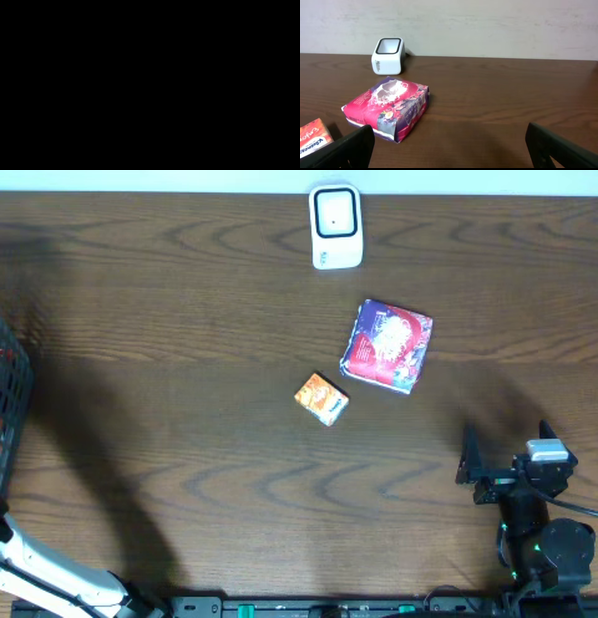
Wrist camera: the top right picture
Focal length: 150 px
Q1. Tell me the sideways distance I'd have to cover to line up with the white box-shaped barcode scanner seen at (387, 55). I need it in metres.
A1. Left: 0.183 m

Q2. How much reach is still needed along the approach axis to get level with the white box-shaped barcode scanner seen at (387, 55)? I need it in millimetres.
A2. Roughly 370 mm

